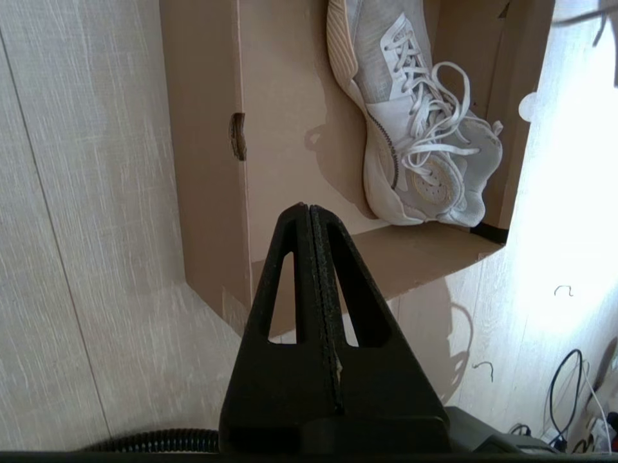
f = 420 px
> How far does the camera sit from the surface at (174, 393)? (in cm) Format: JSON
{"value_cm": 39.7}
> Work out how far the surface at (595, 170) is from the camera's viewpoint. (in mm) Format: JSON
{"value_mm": 784}
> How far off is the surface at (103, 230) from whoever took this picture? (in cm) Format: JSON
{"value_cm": 32.1}
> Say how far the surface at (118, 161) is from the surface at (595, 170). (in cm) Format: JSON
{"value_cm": 80.5}
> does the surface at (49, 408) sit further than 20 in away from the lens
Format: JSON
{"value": false}
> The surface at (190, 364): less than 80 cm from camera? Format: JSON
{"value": true}
